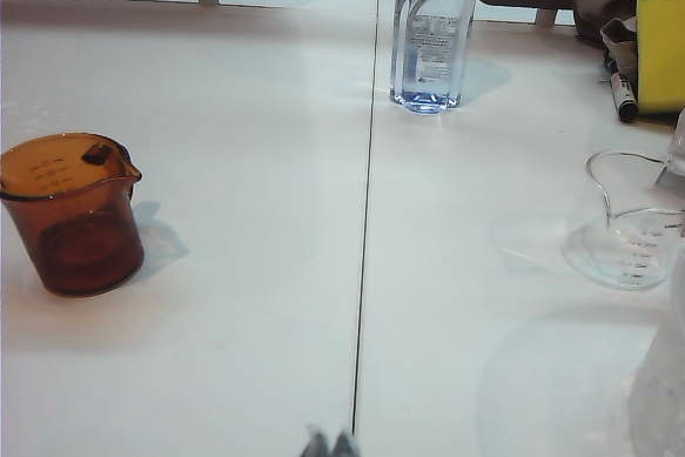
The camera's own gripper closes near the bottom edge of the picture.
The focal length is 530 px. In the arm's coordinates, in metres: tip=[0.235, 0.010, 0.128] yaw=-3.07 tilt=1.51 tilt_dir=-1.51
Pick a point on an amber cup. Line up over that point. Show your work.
Amber cup: pixel (61, 228)
Where the gripper would land: below the picture
Gap right in the picture ≈ -0.135 m
Gap up in the picture ≈ 0.141 m
Picture right, in the arm's axes = (cos(yaw), sin(yaw)) = (cos(-3.07), sin(-3.07)) = (-0.997, -0.072)
Picture up, in the arm's axes = (-sin(yaw), cos(yaw)) = (0.072, -0.997)
Move = gap right × picture right + gap up × picture up = -0.135 × (-0.997, -0.072) + 0.141 × (0.072, -0.997) = (0.145, -0.131) m
Goal = tip + move = (0.235, 0.010) + (0.145, -0.131) = (0.380, -0.121) m
Distance to move = √(0.145² + (-0.131)²) = 0.195 m
Lined up already (within 0.02 m)? 0.195 ≥ 0.02, so no
